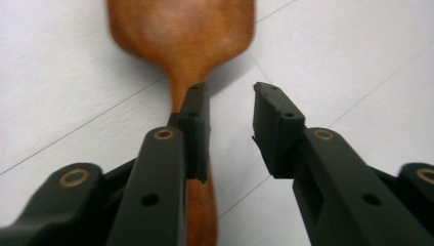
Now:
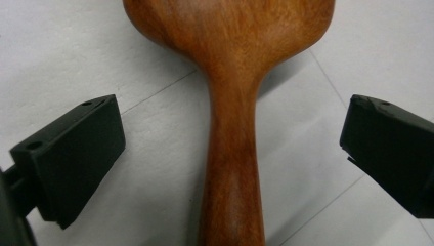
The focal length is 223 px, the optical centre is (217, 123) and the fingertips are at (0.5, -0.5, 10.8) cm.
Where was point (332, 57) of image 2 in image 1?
[270, 63]
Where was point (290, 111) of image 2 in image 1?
[238, 103]
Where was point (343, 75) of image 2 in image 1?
[279, 75]
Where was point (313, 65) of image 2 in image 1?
[256, 69]
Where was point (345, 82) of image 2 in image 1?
[281, 81]
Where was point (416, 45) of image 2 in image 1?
[336, 53]
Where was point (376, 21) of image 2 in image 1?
[304, 35]
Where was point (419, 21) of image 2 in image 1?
[337, 35]
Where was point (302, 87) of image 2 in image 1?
[247, 86]
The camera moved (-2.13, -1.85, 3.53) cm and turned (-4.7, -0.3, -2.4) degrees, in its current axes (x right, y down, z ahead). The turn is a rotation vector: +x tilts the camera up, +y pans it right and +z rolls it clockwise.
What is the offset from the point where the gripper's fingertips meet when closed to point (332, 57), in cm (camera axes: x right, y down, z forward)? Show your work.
Same point in image 1: (270, 63)
Lens distortion: small
Without the rotation = (270, 63) rotated by (4.7, 0.3, 2.4) degrees = (276, 45)
Disparity in x = 276 - 332 = -56 px
Pixels from centre = 276 - 217 = 59 px
Depth = (focal length * move right - pixels from centre * move ahead) / disparity = (223 * (-2.13) - 59 * 3.53) / (-56) = (-474.99 - 208.27) / (-56) = -683.26 / (-56) = 12.2 cm
Right of the camera = (x - centre x) * depth / focal length = (332 - 217) * 12.2 / 223 = 6.3 cm
Down from the camera = (y - centre y) * depth / focal length = (57 - 123) * 12.2 / 223 = -3.6 cm
Offset = (right, down, depth) - fingertips = (6.3, -3.6, 12.2) - (0.5, -0.5, 10.8) = (5.8, -3.1, 1.4) cm
Would closing now pinch that exact spot? no
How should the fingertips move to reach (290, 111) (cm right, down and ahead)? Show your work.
Same point in image 1: (238, 103)
Lens distortion: small
Without the rotation = (238, 103) rotated by (4.7, 0.3, 2.4) degrees = (241, 85)
Disparity in x = 241 - 290 = -49 px
Pixels from centre = 241 - 217 = 24 px
Depth = (focal length * move right - pixels from centre * move ahead) / disparity = (223 * (-2.13) - 24 * 3.53) / (-49) = (-474.99 - 84.72) / (-49) = -559.71 / (-49) = 11.4 cm
Right of the camera = (x - centre x) * depth / focal length = (290 - 217) * 11.4 / 223 = 3.7 cm
Down from the camera = (y - centre y) * depth / focal length = (111 - 123) * 11.4 / 223 = -0.6 cm
Offset = (right, down, depth) - fingertips = (3.7, -0.6, 11.4) - (0.5, -0.5, 10.8) = (3.2, -0.1, 0.6) cm
Would closing now pinch that exact spot? maybe
